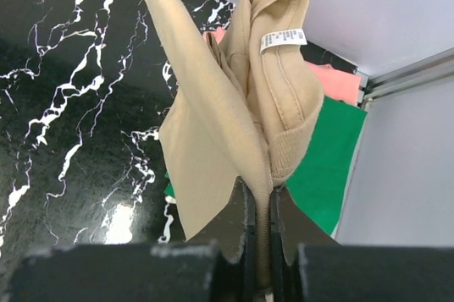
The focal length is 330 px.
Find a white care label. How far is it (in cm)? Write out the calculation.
Location: (293, 36)
Opposite edges: (261, 43), (304, 35)
Span in the image = √((304 − 261)² + (43 − 35)²) = 44 px
True span ≈ 2.0 cm
Distance from the camera = focal length × true span ÷ span in the image = 330 × 2.0 ÷ 44 = 15.0 cm
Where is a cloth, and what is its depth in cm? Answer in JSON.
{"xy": [240, 118], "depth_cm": 13.7}
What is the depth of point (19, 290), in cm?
3.1
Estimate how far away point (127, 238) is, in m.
0.42
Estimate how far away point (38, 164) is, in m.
0.40
